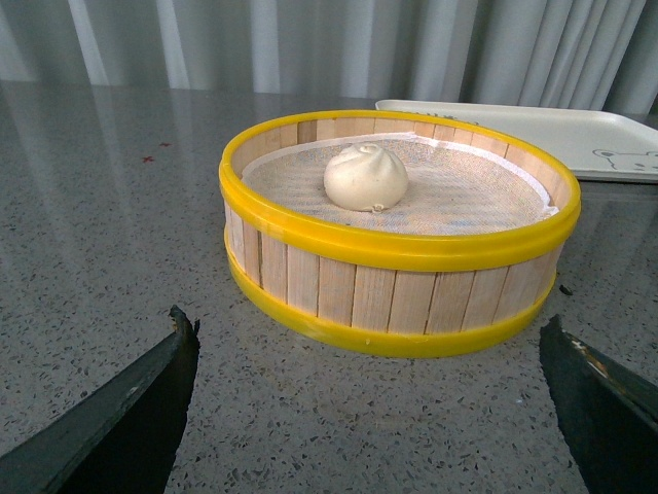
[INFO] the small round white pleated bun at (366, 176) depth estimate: 27.0 cm
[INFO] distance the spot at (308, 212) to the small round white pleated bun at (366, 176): 4.5 cm
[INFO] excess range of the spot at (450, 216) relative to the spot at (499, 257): 9.6 cm
